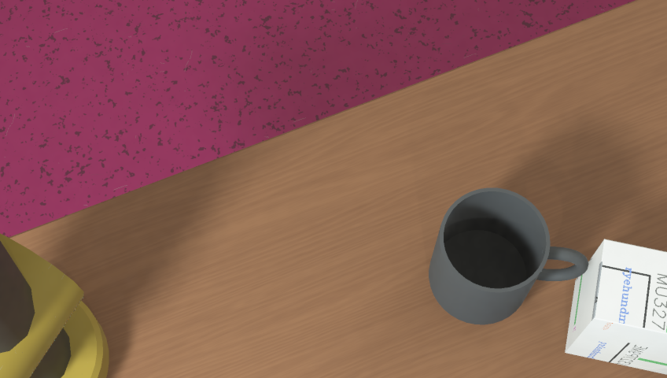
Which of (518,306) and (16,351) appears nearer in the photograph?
(16,351)

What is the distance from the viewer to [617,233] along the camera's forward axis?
37.44 inches

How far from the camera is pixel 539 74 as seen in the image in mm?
1005

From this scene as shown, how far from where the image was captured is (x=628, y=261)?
83.2cm

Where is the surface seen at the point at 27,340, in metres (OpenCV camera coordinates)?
(-0.202, 0.100, 0.752)

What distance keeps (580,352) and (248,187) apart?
0.998ft

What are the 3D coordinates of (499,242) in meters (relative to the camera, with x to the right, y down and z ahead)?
(0.138, 0.045, 0.943)

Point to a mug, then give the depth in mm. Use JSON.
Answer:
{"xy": [494, 256], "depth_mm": 938}

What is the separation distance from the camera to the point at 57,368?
0.847m

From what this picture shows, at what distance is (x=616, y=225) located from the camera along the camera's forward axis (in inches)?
37.54

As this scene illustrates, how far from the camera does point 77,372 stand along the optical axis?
86.8 cm

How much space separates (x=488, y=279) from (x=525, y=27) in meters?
1.101

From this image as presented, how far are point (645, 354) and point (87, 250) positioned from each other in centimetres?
45.3

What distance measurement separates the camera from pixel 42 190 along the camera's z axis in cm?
183.5

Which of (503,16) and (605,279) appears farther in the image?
(503,16)

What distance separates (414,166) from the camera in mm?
972

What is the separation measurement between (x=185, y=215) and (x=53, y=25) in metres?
1.098

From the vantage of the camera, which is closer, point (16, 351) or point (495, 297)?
point (16, 351)
